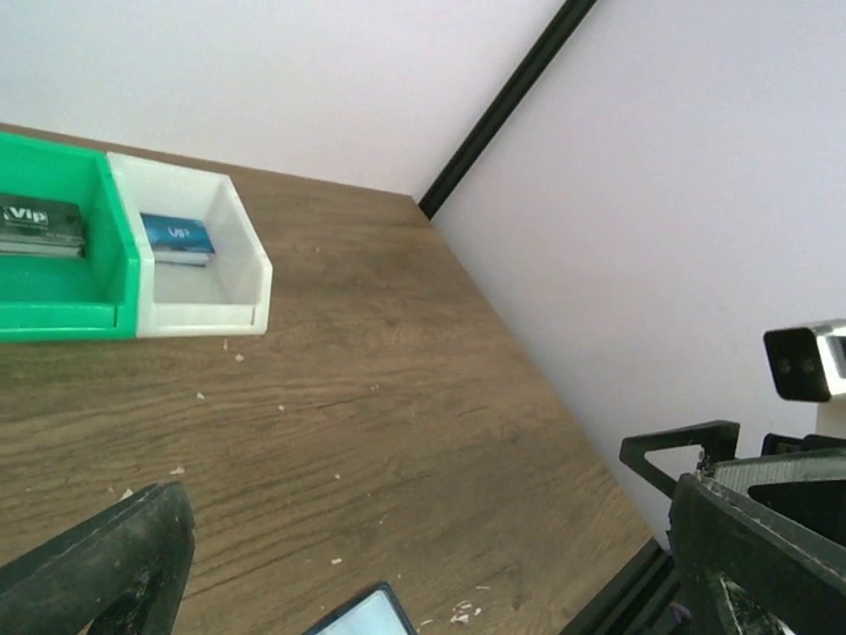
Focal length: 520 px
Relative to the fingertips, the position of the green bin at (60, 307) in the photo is higher.
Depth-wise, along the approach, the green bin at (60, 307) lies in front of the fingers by 0.284 m.
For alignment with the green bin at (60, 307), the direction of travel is left.
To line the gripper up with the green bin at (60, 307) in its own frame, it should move 0.279 m left and 0.081 m down.
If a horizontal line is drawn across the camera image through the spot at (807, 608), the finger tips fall above it.
